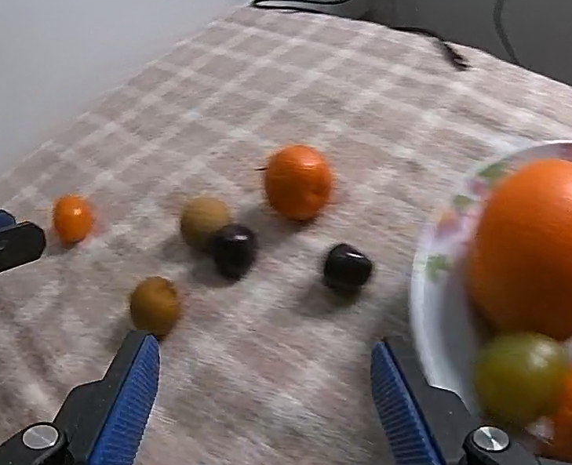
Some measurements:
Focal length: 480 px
Which has the larger distance to the camera, the smooth round green fruit seen at <521, 374> or the spot at pixel <311, 325>?

spot at pixel <311, 325>

Camera-to-spot at pixel <417, 123> range in centimeters? Round it.

29

Say the depth of the spot at pixel <41, 452>. (Unit: centimeters) Round it.

7

Can you tell if the spot at pixel <559, 426> is closer to the camera than the spot at pixel <52, 87>?

Yes

depth of the spot at pixel <273, 268>
(Unit: centimeters) Round it.

24

distance camera the spot at pixel <333, 460>
(Unit: centimeters) Round it.

17

what is distance between the smooth round green fruit seen at <521, 374> and the spot at pixel <41, 452>
(Unit: centimeters) Round it.

14

